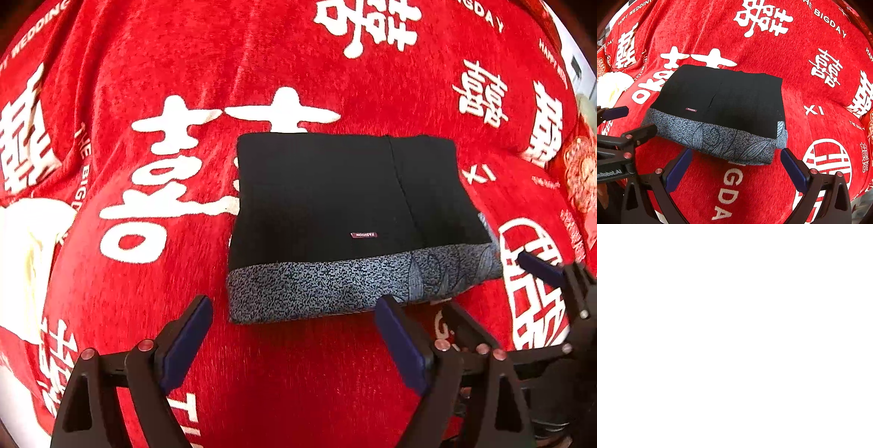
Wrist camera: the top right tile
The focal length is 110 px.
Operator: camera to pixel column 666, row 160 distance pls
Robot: 0.164 metres.
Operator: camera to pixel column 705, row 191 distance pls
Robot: 0.147 metres.
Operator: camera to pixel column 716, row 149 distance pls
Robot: 0.143 metres.
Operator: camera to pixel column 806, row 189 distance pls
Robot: 0.050 metres.
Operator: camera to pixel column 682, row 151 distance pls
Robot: 0.094 metres.
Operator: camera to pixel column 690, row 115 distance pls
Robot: 0.162 metres.
